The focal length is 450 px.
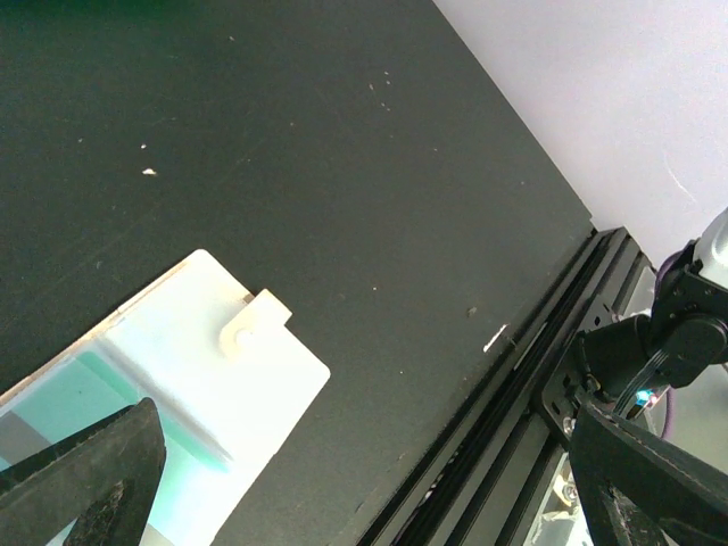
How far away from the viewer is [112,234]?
0.748ft

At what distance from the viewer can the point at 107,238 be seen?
226mm

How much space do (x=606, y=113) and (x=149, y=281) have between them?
1.991 feet

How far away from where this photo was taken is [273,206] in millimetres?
295

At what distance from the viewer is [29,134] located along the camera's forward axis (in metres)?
0.23

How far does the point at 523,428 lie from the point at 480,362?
0.06 m

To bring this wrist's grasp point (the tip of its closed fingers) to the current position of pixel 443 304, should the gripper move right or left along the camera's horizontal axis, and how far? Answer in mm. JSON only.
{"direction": "right", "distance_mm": 60}

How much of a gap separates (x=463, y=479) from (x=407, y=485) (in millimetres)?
44

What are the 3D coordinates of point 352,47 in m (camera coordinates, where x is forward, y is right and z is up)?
(0.436, -0.013, 0.226)

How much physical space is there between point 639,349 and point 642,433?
1.079 feet

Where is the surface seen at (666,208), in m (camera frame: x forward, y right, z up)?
(0.596, 0.407, 0.092)

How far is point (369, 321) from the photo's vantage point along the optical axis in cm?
29.9

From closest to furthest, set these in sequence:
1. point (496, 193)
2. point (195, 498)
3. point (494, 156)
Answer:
1. point (195, 498)
2. point (496, 193)
3. point (494, 156)

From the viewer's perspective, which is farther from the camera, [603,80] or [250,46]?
[603,80]

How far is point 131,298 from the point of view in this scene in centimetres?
21.8

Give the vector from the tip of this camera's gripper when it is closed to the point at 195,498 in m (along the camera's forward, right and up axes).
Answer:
(0.097, -0.075, -0.064)

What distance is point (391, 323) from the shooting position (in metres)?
0.31

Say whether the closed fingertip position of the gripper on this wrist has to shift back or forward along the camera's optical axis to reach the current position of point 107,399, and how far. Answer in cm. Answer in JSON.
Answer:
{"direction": "forward", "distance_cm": 9.2}

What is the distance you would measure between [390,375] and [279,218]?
0.412 ft

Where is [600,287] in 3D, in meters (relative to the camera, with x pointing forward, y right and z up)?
(0.510, 0.271, -0.012)

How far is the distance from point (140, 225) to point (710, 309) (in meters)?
0.38

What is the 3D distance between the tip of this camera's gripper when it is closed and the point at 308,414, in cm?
16.0

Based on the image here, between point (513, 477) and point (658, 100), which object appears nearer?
point (513, 477)

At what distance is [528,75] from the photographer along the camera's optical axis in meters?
0.63

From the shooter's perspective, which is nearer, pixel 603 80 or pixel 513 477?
pixel 513 477

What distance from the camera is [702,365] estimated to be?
32.0 cm

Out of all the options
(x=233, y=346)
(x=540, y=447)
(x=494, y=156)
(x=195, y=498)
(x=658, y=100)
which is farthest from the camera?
(x=658, y=100)
